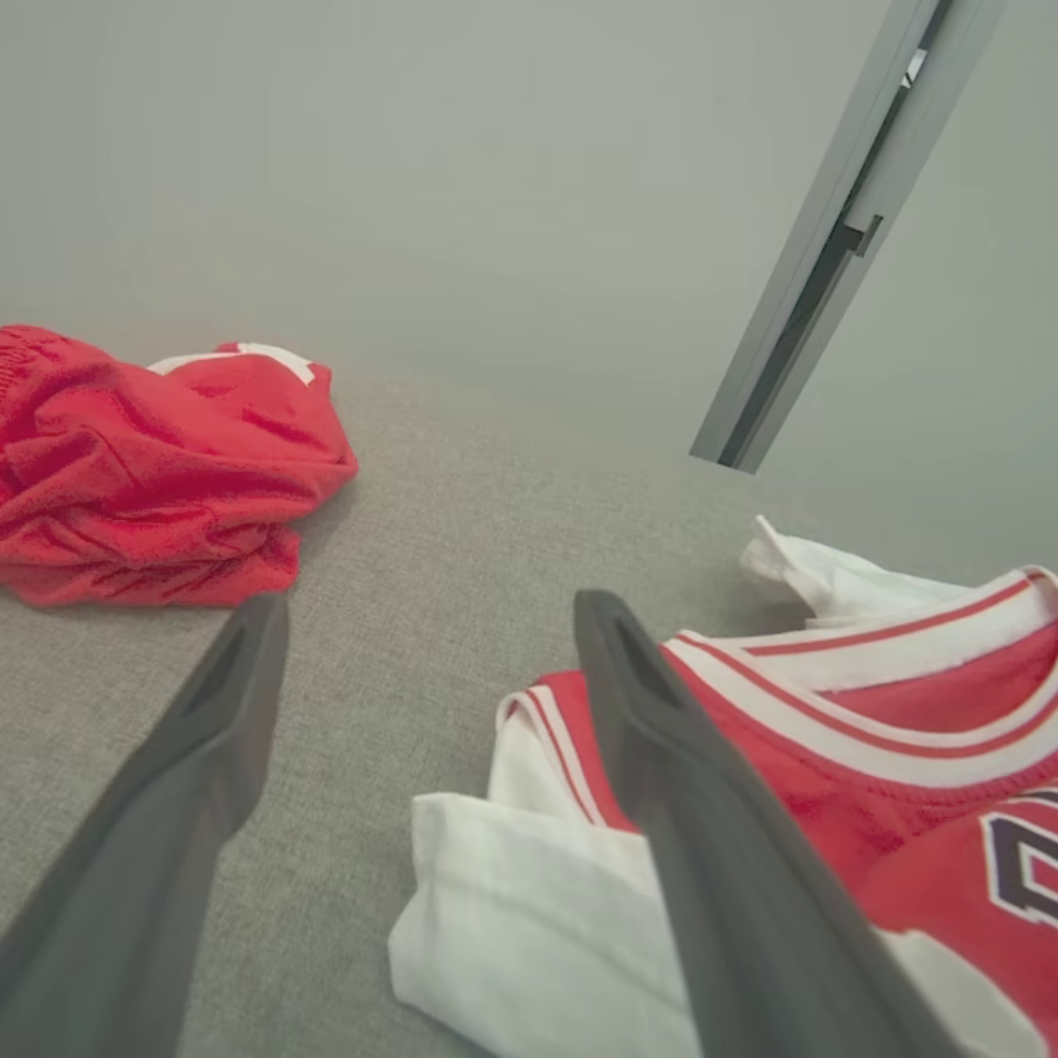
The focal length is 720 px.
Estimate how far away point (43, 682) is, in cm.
21.2
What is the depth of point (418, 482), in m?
0.339
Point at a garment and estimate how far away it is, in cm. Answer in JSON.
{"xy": [87, 479], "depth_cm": 21.0}
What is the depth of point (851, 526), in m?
0.402
